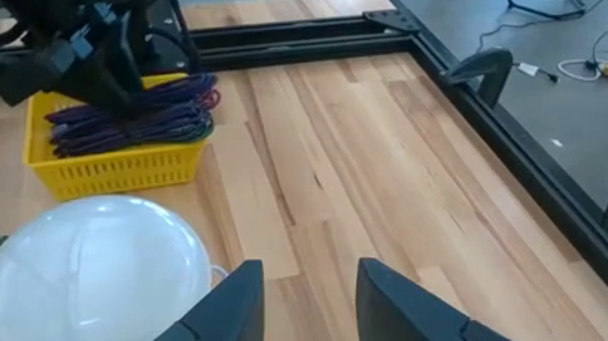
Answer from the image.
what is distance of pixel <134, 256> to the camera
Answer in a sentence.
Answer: The camera is 0.196 m from pixel <134, 256>.
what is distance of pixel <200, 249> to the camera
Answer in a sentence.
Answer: The camera is 0.211 m from pixel <200, 249>.
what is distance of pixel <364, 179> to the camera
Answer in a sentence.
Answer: The camera is 0.488 m from pixel <364, 179>.
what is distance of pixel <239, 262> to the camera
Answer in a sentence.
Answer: The camera is 0.401 m from pixel <239, 262>.
